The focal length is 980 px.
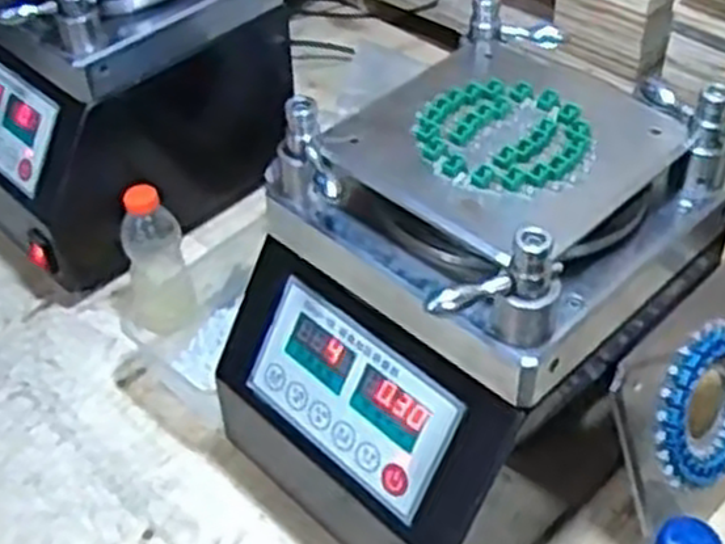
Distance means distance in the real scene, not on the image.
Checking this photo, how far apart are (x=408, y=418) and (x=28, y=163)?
17.10 inches

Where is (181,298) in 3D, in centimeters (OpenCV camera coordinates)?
(-15.8, 2.3, 84.8)

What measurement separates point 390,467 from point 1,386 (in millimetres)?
400

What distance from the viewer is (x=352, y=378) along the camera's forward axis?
0.623 meters

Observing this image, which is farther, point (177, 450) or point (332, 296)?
point (177, 450)

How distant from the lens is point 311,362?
64.6 centimetres

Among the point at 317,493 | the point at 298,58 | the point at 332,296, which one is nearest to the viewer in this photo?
the point at 332,296

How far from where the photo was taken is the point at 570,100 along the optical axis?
0.632 meters

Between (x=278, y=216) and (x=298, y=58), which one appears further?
(x=298, y=58)

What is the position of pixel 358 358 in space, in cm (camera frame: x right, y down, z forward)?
(-0.3, 5.4, 62.1)

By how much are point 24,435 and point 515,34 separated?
0.499 m

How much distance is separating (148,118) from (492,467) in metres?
0.554

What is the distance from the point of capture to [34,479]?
76.4cm

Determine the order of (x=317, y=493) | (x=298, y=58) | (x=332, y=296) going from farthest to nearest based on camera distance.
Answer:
(x=298, y=58) → (x=317, y=493) → (x=332, y=296)

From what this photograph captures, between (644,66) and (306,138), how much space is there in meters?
0.675

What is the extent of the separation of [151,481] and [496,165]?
37.6 centimetres

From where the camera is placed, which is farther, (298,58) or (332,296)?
(298,58)

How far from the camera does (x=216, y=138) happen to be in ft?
3.392

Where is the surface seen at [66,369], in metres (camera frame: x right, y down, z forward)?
(-0.260, 0.085, 0.850)

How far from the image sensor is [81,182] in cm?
84.4

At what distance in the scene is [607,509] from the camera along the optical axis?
2.414ft

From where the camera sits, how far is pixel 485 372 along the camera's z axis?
543mm

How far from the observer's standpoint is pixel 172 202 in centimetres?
103.8
